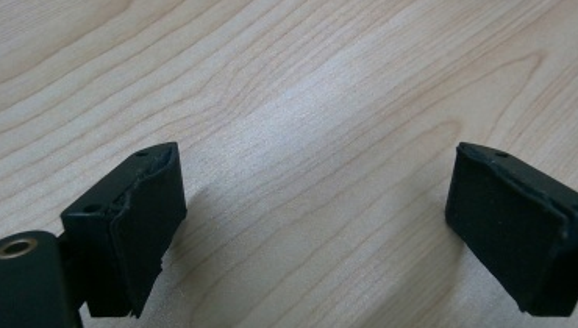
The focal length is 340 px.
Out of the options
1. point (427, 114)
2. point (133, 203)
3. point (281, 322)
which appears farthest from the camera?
point (427, 114)

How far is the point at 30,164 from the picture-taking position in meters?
0.11

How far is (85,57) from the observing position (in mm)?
129

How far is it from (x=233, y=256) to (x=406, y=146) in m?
0.07

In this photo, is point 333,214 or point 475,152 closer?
point 475,152

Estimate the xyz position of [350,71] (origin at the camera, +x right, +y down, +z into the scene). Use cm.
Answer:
(2.3, -3.4, 12.6)

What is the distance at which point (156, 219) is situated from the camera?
0.245ft

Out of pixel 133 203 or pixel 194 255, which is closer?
pixel 133 203

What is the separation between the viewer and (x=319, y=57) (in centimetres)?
12.9

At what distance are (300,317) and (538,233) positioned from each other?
6.0cm

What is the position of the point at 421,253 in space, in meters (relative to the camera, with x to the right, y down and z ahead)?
(0.039, 0.026, 0.098)

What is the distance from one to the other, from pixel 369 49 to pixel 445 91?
0.03 metres

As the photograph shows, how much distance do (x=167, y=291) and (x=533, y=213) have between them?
0.09 meters

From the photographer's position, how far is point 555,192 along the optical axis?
0.06 m

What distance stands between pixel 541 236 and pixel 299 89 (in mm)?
85

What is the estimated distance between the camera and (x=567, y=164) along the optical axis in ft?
0.36

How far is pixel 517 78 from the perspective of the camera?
125 mm

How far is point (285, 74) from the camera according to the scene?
0.13m

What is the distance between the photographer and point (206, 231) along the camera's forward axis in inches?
3.99

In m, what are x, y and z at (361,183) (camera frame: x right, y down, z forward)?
(0.023, 0.006, 0.108)

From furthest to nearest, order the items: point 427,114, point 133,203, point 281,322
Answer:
point 427,114
point 281,322
point 133,203

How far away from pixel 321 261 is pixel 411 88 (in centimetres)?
7.1
